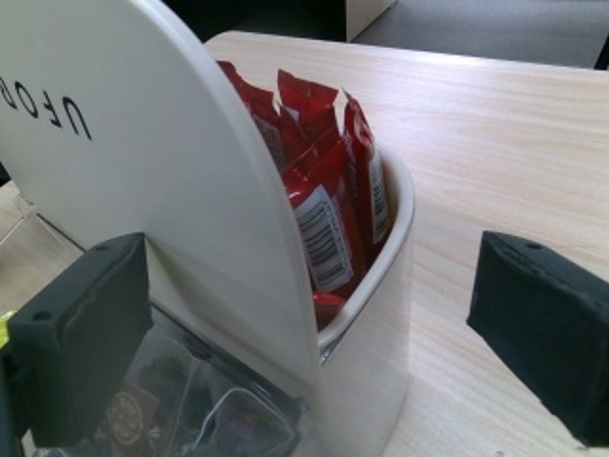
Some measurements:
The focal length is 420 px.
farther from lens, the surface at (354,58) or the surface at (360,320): surface at (354,58)
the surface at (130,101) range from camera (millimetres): 75
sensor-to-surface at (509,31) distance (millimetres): 1546
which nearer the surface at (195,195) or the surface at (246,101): surface at (195,195)
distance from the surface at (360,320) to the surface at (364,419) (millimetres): 58
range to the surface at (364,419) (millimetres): 142
